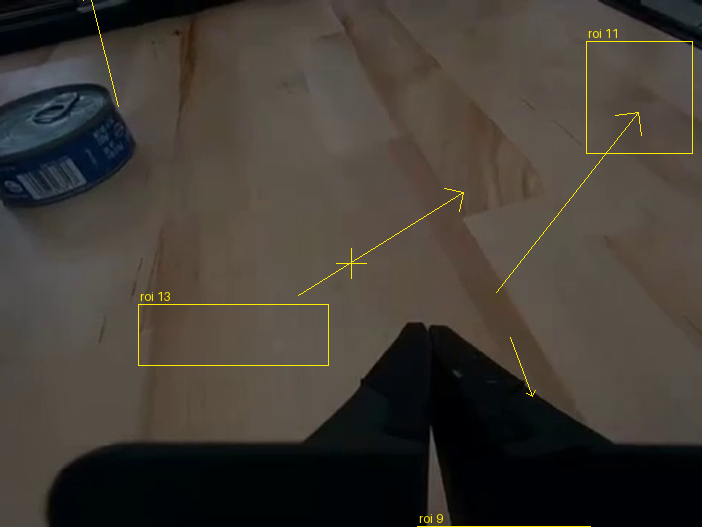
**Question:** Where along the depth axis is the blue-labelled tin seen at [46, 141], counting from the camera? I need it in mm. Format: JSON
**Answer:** {"estimate_mm": 269}

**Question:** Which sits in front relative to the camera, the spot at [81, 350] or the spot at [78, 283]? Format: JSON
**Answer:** {"estimate": "spot at [81, 350]"}

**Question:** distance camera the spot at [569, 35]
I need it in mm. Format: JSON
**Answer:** {"estimate_mm": 326}

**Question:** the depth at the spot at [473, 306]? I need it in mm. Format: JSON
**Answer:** {"estimate_mm": 174}

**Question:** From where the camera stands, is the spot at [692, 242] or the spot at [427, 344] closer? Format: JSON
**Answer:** {"estimate": "spot at [427, 344]"}

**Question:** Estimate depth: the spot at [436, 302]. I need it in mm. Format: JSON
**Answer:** {"estimate_mm": 179}

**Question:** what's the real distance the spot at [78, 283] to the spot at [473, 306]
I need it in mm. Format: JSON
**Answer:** {"estimate_mm": 180}

